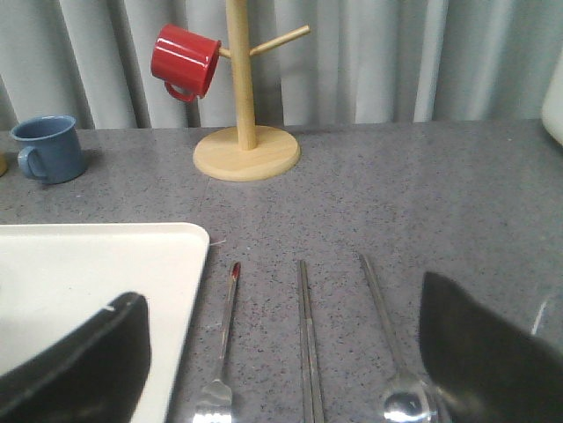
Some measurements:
A lid slides in horizontally and hides the fork at x=214, y=407 only after hiding the spoon at x=409, y=400. From which side of the image does it enter: left or right?
Right

Excluding the object nearer the left edge of the view, which one remains, the fork at x=214, y=407 or the spoon at x=409, y=400?
The spoon

Scanning the photo from its right edge to its left, does the centre come before or after the tray at x=62, y=270?
Before

